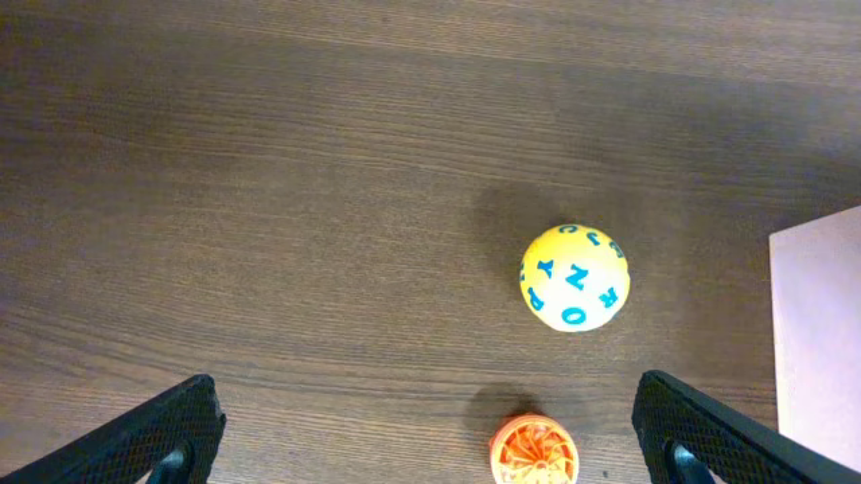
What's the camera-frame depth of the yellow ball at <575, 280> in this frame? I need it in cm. Somewhere near 24.5 centimetres.
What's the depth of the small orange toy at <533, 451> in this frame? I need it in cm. Somewhere near 25.8 centimetres.
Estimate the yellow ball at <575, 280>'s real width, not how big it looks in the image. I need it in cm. Around 6.2 centimetres, I'd say.
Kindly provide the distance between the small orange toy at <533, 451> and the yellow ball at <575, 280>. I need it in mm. Best guess: 105 millimetres.
